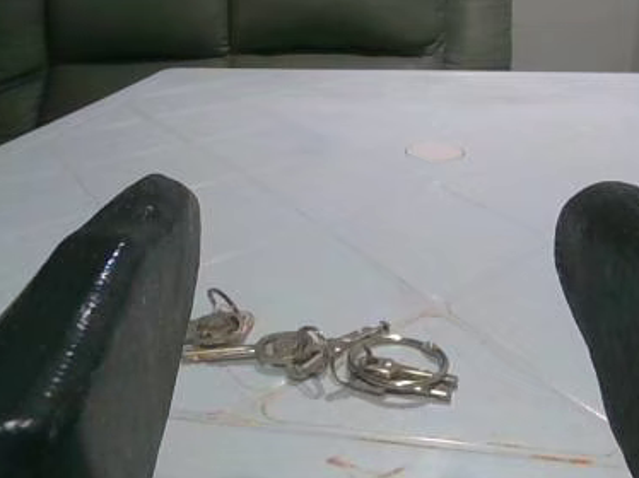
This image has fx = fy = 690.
quick q: point 313,461 farther from cam than point 91,192?

nope

quick q: point 592,202 farther from cam than point 279,410?

nope

quick q: point 69,314 farther from cam than point 592,258?

nope

depth from camera for point 152,323
Round it. Answer in a sentence.

It's 8 cm away.

What distance separates point 592,258 from point 152,323? Round it. Tell me briefly.

6 cm

